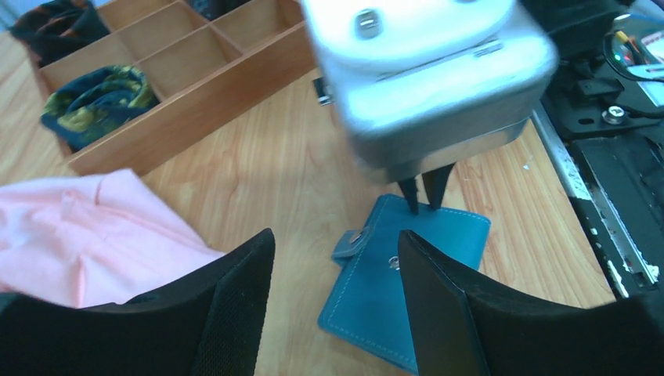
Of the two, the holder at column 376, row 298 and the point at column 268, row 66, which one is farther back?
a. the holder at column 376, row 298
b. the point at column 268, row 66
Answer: b
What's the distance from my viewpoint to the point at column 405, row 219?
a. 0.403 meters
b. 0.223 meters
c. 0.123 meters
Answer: b
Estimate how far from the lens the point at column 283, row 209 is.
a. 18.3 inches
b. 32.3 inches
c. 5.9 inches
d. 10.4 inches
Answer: d
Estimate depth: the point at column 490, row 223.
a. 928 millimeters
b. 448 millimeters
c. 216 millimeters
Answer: c
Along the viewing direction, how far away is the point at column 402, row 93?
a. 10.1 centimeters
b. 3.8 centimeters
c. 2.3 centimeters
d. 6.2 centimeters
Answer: d
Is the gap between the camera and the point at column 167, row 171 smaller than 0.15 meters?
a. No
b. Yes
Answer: a
